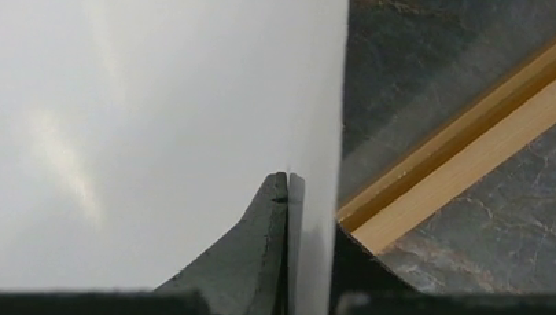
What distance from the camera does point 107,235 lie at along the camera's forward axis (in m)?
0.263

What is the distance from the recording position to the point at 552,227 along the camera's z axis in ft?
0.858

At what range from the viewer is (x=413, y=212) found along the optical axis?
239 millimetres

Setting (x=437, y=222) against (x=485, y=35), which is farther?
(x=437, y=222)

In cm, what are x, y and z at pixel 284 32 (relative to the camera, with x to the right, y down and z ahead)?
(0.3, -4.9, 22.7)

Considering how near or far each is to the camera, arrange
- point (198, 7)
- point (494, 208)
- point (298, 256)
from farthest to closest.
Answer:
point (494, 208) → point (198, 7) → point (298, 256)

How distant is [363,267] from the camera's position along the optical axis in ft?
0.284

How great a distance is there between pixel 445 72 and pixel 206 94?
3.79 inches

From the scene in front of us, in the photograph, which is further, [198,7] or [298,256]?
[198,7]

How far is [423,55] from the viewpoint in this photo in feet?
0.762

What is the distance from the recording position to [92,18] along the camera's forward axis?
22.5 cm

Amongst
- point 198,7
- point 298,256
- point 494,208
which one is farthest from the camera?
point 494,208

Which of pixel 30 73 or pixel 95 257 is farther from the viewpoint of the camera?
pixel 95 257

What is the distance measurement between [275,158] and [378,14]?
0.072 meters

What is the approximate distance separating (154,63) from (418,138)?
111mm

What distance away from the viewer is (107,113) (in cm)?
24.0

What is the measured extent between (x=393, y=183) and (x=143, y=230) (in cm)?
10.9

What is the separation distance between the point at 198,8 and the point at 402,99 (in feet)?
0.292

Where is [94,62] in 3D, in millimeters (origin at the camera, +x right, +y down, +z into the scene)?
(-72, -37, 232)

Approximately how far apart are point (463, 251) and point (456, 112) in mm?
66

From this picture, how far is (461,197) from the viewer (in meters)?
0.257

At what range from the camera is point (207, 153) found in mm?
247

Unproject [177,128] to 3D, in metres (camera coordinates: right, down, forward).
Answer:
(-0.041, -0.012, 0.243)
